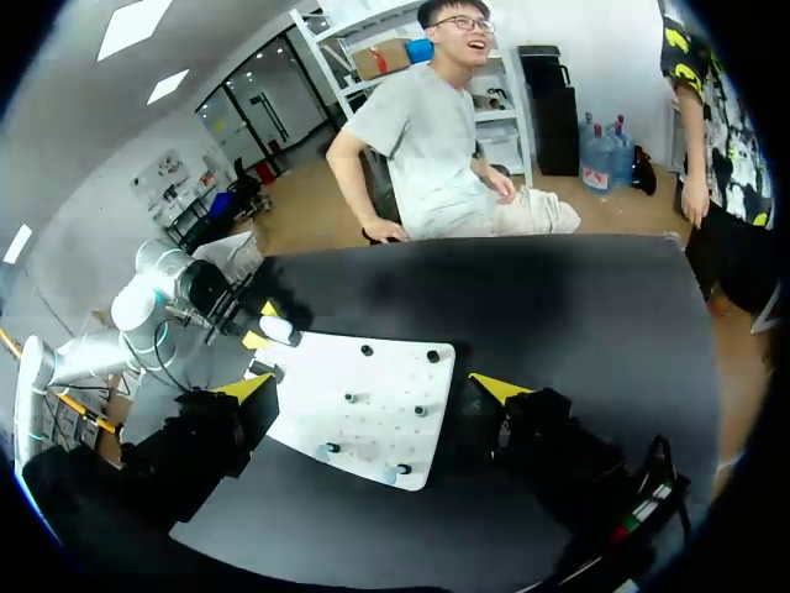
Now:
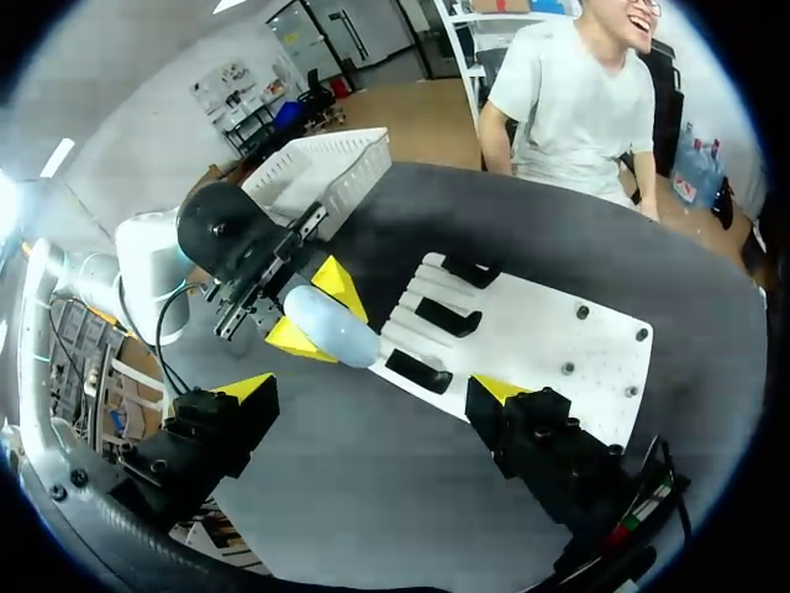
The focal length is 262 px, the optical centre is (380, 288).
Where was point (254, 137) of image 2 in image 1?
[192, 232]
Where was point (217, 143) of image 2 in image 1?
[159, 239]
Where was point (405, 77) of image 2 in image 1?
[321, 154]
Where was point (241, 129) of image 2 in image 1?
[179, 224]
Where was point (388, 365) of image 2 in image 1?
hidden
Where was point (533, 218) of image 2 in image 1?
[347, 281]
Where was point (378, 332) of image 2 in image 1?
hidden
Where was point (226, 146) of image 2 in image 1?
[167, 242]
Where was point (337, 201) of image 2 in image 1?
hidden
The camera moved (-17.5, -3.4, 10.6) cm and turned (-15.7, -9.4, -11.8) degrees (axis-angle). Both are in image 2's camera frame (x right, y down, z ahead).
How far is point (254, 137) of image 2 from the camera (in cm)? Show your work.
Match in image 1: (192, 232)
Lens distortion: too large to triangulate
Depth: about 295.5 cm
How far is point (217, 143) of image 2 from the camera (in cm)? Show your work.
Match in image 1: (159, 239)
Lens distortion: too large to triangulate
Depth: about 287.3 cm
